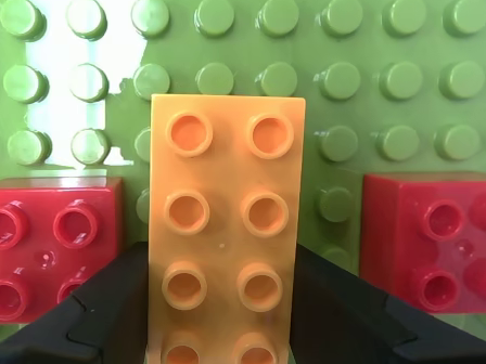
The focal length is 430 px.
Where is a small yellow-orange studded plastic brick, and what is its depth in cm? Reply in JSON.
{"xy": [225, 235], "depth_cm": 9.4}
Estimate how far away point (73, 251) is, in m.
0.10
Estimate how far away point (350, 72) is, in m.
0.11
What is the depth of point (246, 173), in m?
0.09
